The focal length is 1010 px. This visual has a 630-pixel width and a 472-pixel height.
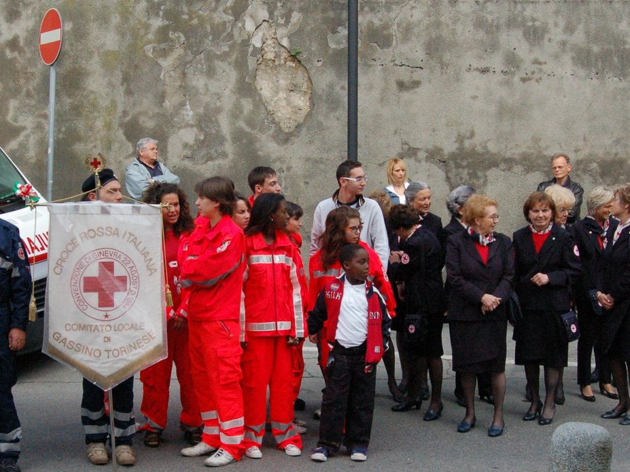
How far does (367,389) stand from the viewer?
7.07 metres

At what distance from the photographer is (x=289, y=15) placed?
13.7 m

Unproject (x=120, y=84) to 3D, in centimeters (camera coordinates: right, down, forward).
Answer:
(-262, -204, 1360)

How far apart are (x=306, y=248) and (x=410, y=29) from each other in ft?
10.6

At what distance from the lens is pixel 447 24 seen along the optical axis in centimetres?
1374

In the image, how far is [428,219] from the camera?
29.0ft

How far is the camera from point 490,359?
782 cm

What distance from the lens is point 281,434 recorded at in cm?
730

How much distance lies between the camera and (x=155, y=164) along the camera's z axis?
1050cm

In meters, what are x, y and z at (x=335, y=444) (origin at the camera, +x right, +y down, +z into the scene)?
(0.14, 1.47, 7.12)

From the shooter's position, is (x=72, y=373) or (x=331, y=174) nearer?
(x=72, y=373)

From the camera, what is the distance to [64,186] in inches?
538

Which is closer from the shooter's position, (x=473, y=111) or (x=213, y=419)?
(x=213, y=419)

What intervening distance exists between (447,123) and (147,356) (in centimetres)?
809

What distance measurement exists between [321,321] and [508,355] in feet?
13.4

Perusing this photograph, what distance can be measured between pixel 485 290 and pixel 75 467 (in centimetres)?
333

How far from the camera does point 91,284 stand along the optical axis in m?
6.60

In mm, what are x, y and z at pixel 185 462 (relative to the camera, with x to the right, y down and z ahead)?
(-898, 1575, 6970)

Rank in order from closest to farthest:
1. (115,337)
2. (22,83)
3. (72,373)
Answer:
(115,337) → (72,373) → (22,83)

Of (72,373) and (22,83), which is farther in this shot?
(22,83)

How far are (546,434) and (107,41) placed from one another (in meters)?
8.37

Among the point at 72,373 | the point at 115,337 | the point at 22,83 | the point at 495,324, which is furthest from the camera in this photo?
the point at 22,83

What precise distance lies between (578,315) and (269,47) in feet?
20.8
